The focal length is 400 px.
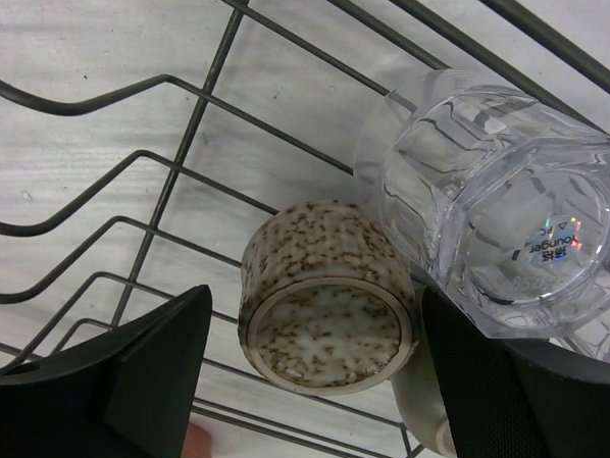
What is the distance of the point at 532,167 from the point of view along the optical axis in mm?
78

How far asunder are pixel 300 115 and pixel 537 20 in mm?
93

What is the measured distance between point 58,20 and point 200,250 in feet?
0.34

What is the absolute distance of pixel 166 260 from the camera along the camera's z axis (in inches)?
7.79

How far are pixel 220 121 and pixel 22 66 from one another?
0.246 feet

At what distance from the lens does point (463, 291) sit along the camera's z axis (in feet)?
0.29

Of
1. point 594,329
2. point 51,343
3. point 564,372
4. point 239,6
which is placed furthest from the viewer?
point 51,343

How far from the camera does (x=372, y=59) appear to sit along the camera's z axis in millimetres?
150

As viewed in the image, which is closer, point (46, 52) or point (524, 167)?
point (524, 167)

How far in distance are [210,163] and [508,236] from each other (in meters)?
0.13

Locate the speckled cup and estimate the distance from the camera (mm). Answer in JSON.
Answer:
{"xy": [324, 308], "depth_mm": 133}

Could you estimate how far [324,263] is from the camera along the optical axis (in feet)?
0.41

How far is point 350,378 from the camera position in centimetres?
15.0

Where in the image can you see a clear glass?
[503, 208]

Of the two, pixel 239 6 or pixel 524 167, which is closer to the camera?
pixel 524 167

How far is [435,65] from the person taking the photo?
0.485 ft

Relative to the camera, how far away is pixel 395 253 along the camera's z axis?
141 mm

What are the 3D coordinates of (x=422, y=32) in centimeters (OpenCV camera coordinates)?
(4.3, -7.2, 14.5)

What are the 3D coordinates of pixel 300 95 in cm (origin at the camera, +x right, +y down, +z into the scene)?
(-0.2, -5.2, 15.8)
